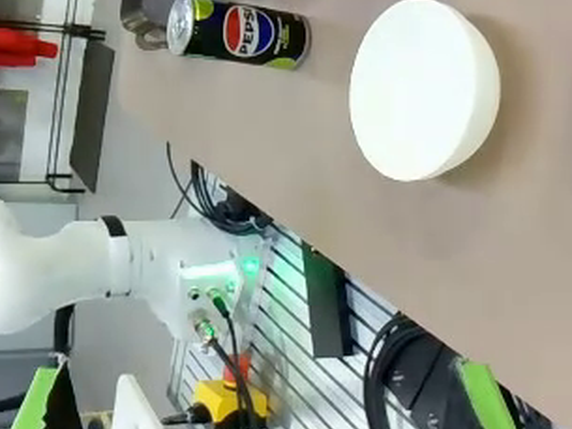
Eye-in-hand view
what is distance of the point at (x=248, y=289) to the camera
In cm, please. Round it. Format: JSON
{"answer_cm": 94}
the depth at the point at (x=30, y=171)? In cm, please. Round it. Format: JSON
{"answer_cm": 396}
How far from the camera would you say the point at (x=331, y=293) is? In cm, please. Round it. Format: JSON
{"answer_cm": 78}
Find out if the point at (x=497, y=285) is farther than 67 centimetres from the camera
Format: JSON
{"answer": false}
